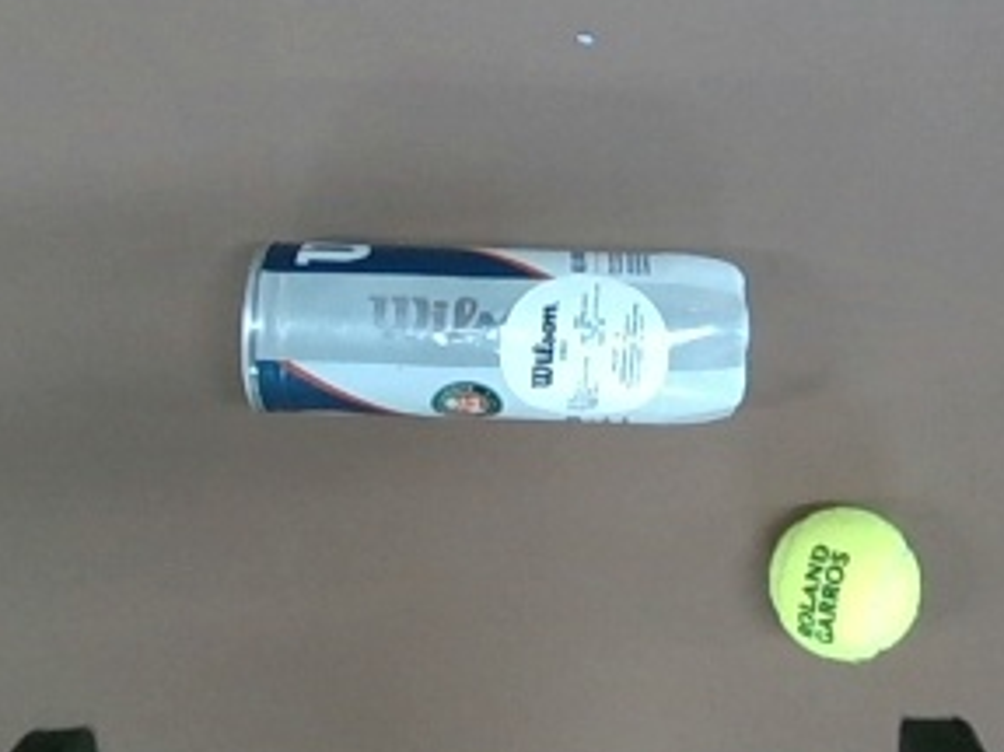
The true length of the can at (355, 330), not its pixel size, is 20.9cm.
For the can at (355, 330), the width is 7.0cm.
